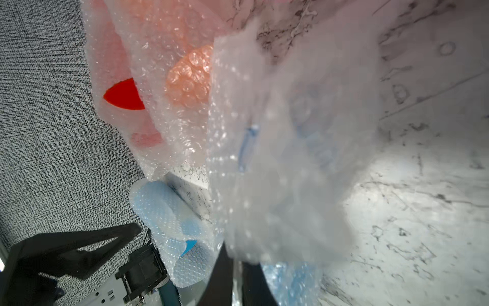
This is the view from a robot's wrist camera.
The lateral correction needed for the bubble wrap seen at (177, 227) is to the left.
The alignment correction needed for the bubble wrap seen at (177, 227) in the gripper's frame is 0.107 m to the left and 0.159 m down.
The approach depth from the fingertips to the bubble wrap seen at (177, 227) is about 0.144 m.
